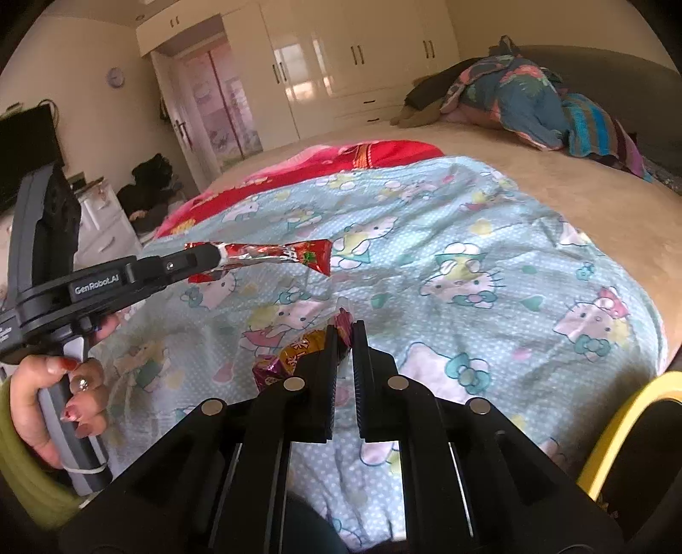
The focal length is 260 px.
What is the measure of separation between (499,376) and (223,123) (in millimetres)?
3784

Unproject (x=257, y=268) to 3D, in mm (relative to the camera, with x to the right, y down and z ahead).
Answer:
(-120, -4, 366)

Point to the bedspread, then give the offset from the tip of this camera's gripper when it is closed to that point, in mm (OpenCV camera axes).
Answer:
(469, 239), offset (168, -79, 186)

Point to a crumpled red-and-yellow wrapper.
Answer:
(299, 354)

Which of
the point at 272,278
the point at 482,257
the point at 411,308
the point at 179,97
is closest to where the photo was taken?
the point at 411,308

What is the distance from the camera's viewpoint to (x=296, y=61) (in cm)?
193.1

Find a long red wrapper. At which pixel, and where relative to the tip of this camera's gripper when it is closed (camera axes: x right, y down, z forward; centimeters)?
(273, 256), offset (-4.8, -4.7, 4.8)

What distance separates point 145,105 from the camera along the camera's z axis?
164.4 cm

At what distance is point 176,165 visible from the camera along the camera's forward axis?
6.894 ft

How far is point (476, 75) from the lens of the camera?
0.860 meters

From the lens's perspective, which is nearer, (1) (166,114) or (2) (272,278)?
(2) (272,278)

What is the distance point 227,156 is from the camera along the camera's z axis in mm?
3147

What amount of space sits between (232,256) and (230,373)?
0.426ft

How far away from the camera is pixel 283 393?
73 millimetres

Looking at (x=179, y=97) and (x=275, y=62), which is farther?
(x=179, y=97)

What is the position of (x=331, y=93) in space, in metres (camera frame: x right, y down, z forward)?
(-0.097, -1.782, 2.185)

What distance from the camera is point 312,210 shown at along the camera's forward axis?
497 millimetres

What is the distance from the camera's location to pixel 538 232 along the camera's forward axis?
28.4 centimetres

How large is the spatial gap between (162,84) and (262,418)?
3091 mm

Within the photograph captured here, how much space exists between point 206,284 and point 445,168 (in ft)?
1.719
